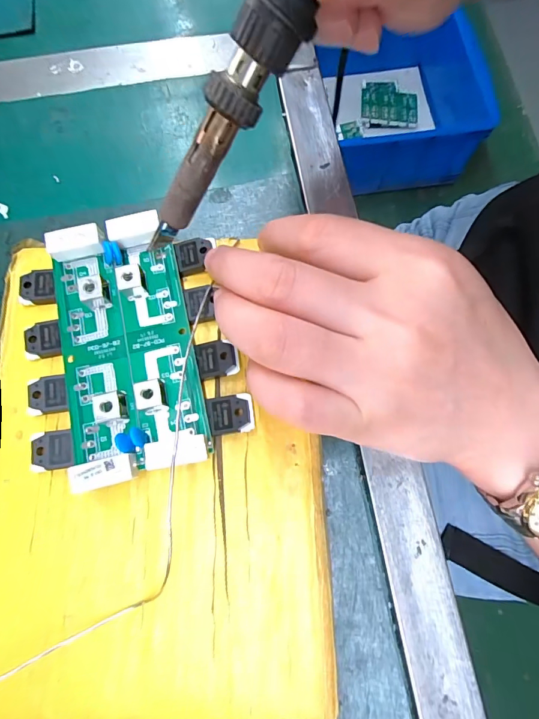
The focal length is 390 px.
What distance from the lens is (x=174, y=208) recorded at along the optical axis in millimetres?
145

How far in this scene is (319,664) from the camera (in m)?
0.142

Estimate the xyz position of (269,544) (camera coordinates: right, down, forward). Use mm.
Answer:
(0, 72, 152)

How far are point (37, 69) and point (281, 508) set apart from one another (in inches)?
10.68

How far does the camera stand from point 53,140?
0.216 m

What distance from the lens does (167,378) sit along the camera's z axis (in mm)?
159

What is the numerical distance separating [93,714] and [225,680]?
0.166ft

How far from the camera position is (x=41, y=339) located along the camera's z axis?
0.167 metres

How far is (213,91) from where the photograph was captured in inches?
4.70

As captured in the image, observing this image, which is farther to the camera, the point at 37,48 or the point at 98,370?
the point at 37,48

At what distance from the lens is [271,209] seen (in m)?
0.203

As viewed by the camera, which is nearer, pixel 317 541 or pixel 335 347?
pixel 335 347

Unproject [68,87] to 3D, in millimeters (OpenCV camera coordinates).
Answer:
(-113, -153, 217)

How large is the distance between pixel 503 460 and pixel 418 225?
313 mm

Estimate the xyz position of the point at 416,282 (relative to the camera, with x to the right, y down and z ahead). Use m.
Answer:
(0.048, -0.025, 0.128)

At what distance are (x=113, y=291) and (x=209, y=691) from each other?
0.523 ft

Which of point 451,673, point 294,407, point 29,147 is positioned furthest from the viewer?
point 29,147

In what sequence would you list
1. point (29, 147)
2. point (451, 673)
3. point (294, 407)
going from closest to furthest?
point (294, 407), point (451, 673), point (29, 147)

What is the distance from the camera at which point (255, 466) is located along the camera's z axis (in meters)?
0.159

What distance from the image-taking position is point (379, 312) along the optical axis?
126 mm

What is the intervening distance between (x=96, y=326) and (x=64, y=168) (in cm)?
10.9

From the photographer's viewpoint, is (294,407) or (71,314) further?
(71,314)

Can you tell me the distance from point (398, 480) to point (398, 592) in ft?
0.142
